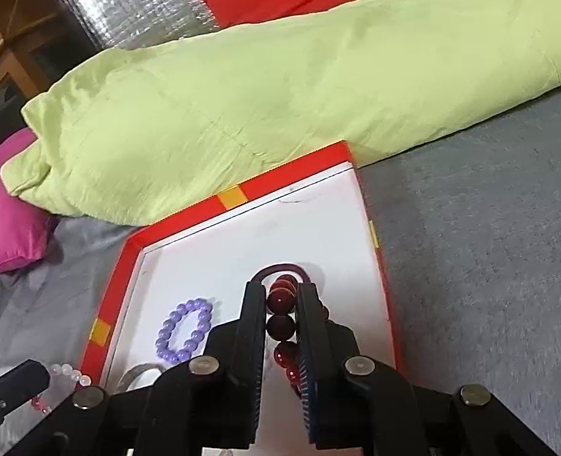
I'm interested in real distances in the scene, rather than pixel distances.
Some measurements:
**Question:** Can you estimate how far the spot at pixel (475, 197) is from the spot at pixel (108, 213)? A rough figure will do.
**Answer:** ~419 mm

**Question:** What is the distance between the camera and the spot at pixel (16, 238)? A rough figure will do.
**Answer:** ~527 mm

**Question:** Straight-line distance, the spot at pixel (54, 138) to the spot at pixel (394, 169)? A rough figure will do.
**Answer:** ~450 mm

